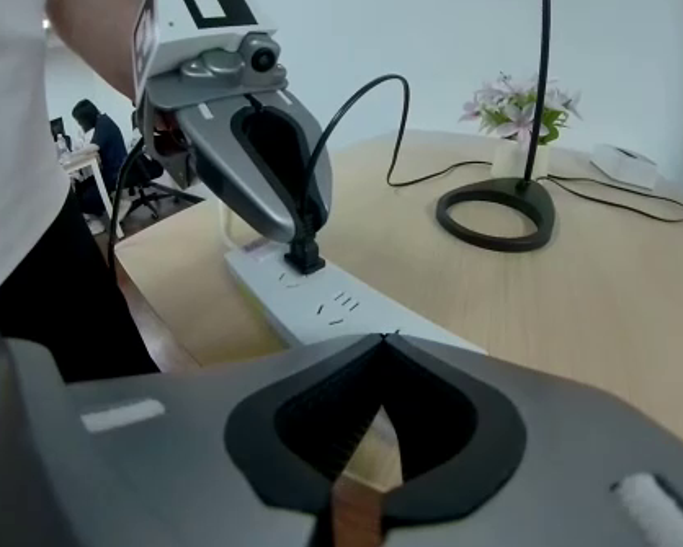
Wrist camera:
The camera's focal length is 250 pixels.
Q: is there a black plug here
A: yes
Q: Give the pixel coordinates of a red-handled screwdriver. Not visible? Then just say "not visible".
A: not visible
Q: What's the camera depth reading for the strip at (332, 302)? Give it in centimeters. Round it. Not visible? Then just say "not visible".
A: Roughly 15 cm.
